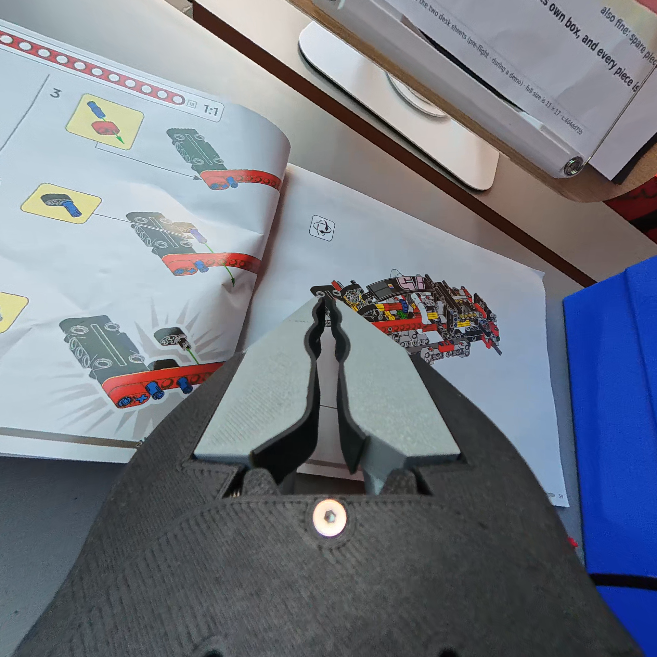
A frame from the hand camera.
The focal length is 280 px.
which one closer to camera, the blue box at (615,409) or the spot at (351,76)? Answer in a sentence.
The blue box at (615,409) and the spot at (351,76) differ in depth, and the closer of them is the blue box at (615,409).
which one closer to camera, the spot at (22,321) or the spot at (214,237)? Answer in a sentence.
The spot at (22,321) and the spot at (214,237) differ in depth, and the closer of them is the spot at (22,321).
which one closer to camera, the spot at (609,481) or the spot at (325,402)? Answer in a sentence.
The spot at (609,481) and the spot at (325,402) differ in depth, and the closer of them is the spot at (325,402).
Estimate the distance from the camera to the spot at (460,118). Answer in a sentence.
The z-distance from the camera to the spot at (460,118) is 192 millimetres.
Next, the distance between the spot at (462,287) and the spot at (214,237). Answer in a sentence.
The actual distance between the spot at (462,287) and the spot at (214,237) is close to 186 millimetres.
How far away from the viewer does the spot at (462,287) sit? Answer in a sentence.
The camera is separated from the spot at (462,287) by 223 millimetres.
